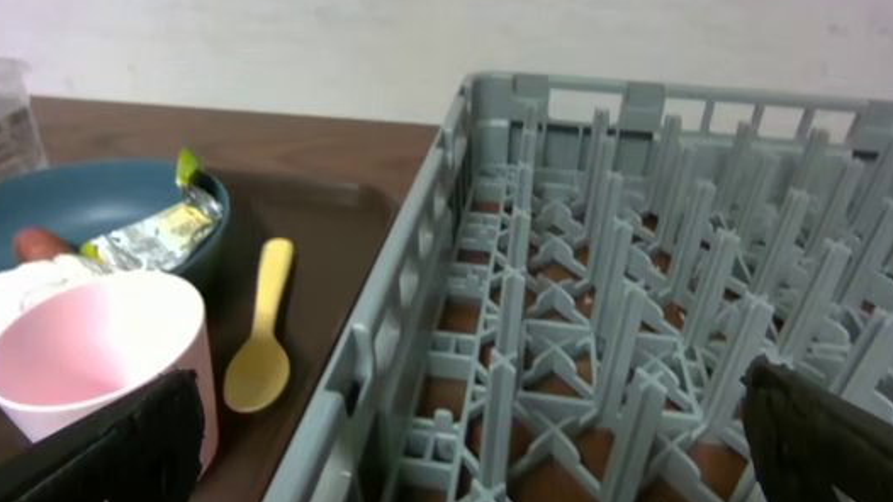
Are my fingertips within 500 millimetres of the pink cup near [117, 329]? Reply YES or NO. YES.
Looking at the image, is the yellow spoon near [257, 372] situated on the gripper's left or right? Easy: left.
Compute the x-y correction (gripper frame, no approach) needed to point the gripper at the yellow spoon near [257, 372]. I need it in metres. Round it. Move 0.11 metres to the left and 0.13 metres down.
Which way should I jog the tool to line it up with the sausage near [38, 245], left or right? left
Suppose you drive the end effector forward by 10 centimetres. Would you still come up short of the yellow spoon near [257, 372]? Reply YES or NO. YES.
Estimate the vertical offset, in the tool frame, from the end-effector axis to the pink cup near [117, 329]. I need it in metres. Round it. The gripper's vertical error to the pink cup near [117, 329], expressed in its own frame, is 0.08 metres down.
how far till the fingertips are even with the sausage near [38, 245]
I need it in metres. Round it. 0.24 metres from the fingertips.
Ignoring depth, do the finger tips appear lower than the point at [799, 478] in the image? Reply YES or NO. NO.
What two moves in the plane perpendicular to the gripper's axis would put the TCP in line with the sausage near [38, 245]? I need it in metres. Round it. To center the sausage near [38, 245] on the tool axis, the gripper moves 0.28 metres to the left and 0.09 metres down.
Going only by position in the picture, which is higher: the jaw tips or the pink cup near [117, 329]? The pink cup near [117, 329] is higher in the picture.
